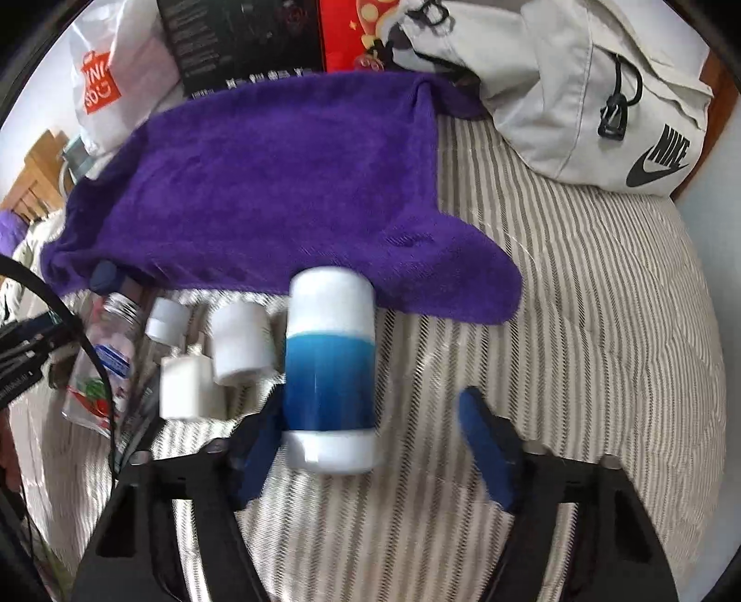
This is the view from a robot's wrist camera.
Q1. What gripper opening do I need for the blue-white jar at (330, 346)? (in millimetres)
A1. 33 millimetres

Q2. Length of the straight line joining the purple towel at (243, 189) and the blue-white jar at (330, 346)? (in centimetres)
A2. 14.4 centimetres

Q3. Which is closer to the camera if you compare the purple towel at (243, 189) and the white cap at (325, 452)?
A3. The white cap

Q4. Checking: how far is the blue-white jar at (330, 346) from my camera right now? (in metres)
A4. 0.099 metres

